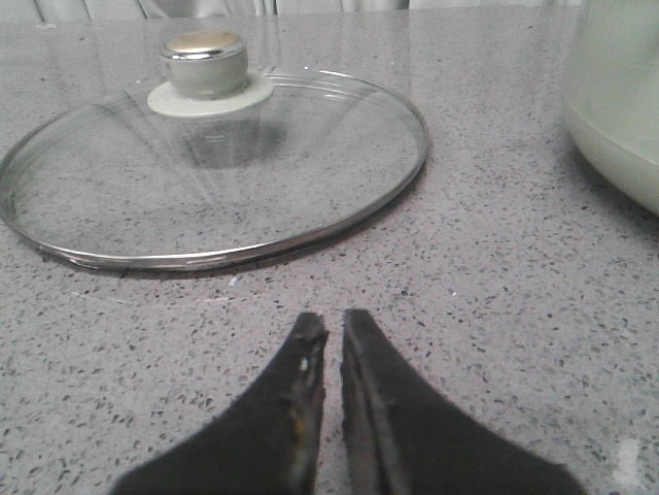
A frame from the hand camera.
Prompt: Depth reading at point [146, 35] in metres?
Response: 0.55

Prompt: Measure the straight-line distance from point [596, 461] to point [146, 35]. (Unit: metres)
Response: 0.56

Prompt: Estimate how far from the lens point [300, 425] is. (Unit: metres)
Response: 0.08

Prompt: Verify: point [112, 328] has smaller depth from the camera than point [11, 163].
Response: Yes.

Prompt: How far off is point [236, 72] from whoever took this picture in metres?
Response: 0.27

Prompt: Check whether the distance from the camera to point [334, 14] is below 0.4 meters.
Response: No.

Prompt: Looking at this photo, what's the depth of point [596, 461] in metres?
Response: 0.14

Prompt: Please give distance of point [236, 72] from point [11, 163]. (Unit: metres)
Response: 0.15

